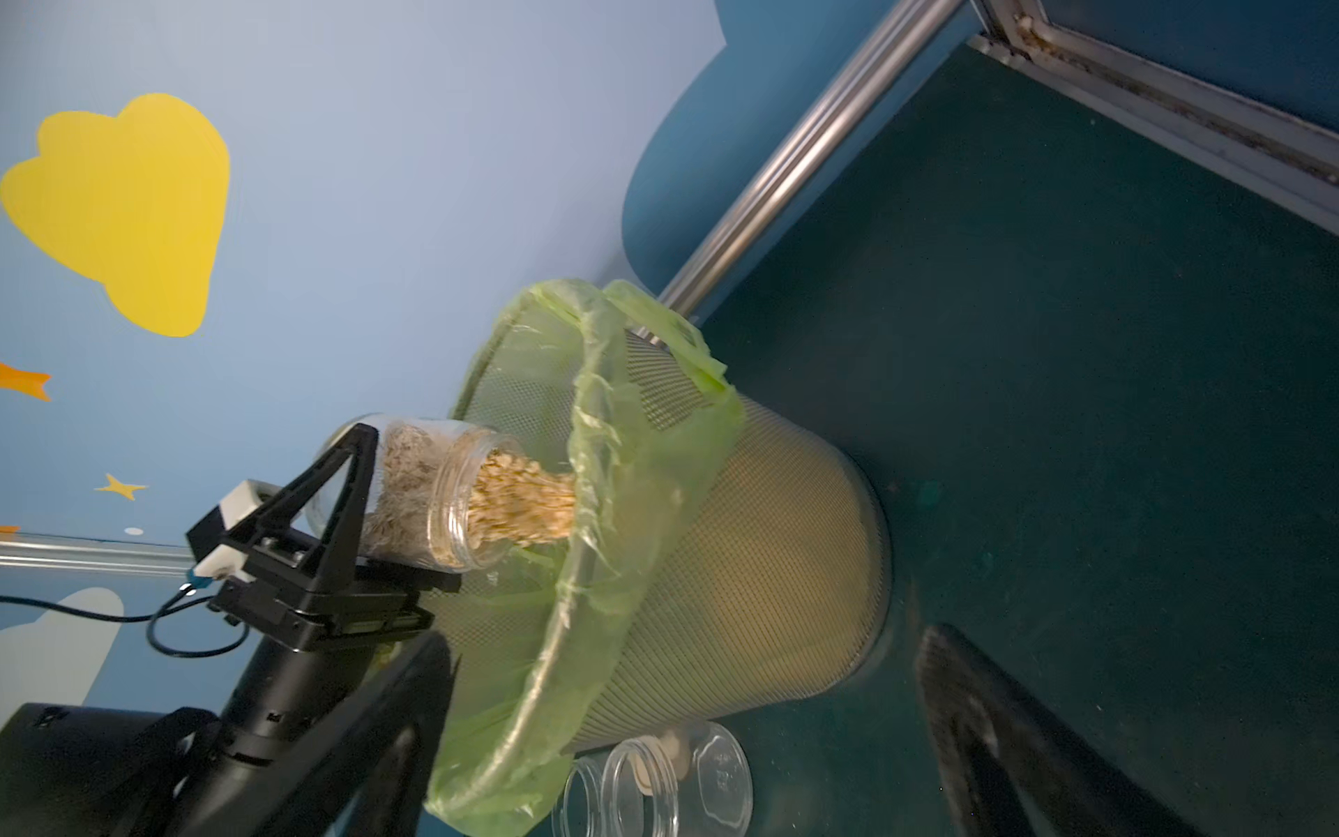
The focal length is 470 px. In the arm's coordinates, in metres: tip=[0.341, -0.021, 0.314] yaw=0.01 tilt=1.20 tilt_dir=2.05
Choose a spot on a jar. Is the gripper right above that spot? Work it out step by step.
Jar: at (429, 451)
Spot straight below the gripper: (1078, 673)
Gap right in the image: about -0.203 m
Gap up in the image: about 0.104 m
Image right, in the arm's axes = (cos(yaw), sin(yaw)) = (cos(0.01), sin(0.01)) = (1.000, 0.010)
Image up, in the arm's axes = (-sin(yaw), cos(yaw)) = (-0.010, 1.000)
Move = gap right * image right + gap up * image up = -0.203 * (1.000, 0.010) + 0.104 * (-0.010, 1.000) = (-0.204, 0.102) m
Target = tip + move = (0.341, -0.021) + (-0.204, 0.102) = (0.137, 0.081) m
Distance to move = sqrt((-0.204)^2 + 0.102^2) = 0.228 m
Lined up (within 0.02 m)? 0.228 >= 0.02, so no
